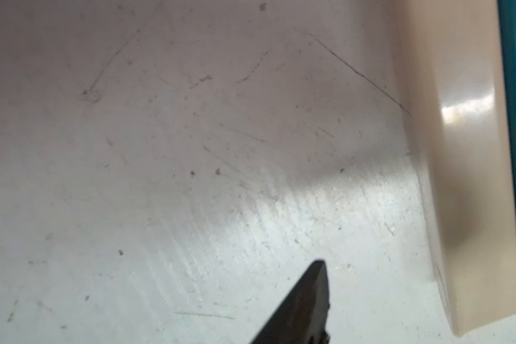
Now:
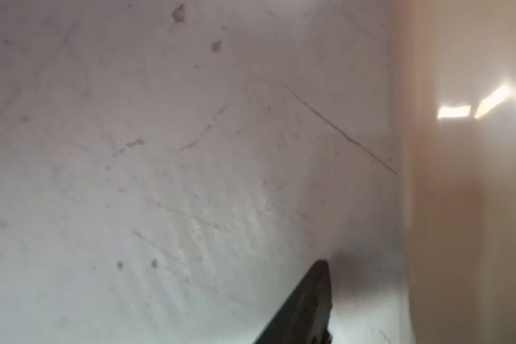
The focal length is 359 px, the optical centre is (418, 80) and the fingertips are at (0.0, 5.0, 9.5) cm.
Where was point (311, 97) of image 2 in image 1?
[328, 41]
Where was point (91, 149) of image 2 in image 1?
[174, 84]
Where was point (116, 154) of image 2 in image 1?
[192, 87]
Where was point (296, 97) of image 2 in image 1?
[318, 42]
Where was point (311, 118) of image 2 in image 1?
[329, 57]
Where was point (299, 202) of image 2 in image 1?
[322, 121]
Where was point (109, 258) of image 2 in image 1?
[185, 167]
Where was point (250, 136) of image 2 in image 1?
[287, 71]
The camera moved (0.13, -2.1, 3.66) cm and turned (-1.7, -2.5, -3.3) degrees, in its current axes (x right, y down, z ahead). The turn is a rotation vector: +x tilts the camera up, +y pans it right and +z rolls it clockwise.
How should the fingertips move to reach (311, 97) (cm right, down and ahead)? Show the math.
In image 1: (328, 41)
Lens distortion: small
Corrected for the turn = (328, 41) rotated by (1.7, 2.5, 3.3) degrees = (347, 26)
Shift in y = 26 - 97 = -71 px
Pixels from centre = 26 - 80 = -54 px
Depth = (focal length · move down - pixels from centre · move ahead) / shift = (359 · (-2.1) - (-54) · 3.66) / (-71) = (-753.9 - (-197.64)) / (-71) = -556.26 / (-71) = 7.8 cm
Right of the camera = (x - centre x) · depth / focal length = (311 - 418) · 7.8 / 359 = -2.3 cm
Down from the camera = (y - centre y) · depth / focal length = (97 - 80) · 7.8 / 359 = 0.4 cm
From the fingertips = (right, down, depth) - fingertips = (-2.3, 0.4, 7.8) - (0.0, 5.0, 9.5) = (-2.3, -4.6, -1.7) cm
Is that point where the fingertips would close? no
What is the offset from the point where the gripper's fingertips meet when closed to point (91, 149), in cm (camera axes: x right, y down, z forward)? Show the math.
In image 1: (174, 84)
Lens distortion: small
Corrected for the turn = (174, 84) rotated by (1.7, 2.5, 3.3) degrees = (197, 60)
Shift in x = 197 - 91 = 106 px
Pixels from centre = 197 - 418 = -221 px
Depth = (focal length · move right - pixels from centre · move ahead) / shift = (359 · 0.13 - (-221) · 3.66) / 106 = (46.67 - (-808.86)) / 106 = 855.53 / 106 = 8.1 cm
Right of the camera = (x - centre x) · depth / focal length = (91 - 418) · 8.1 / 359 = -7.4 cm
Down from the camera = (y - centre y) · depth / focal length = (149 - 80) · 8.1 / 359 = 1.6 cm
From the fingertips = (right, down, depth) - fingertips = (-7.4, 1.6, 8.1) - (0.0, 5.0, 9.5) = (-7.4, -3.4, -1.4) cm
Is that point where the fingertips would close? no
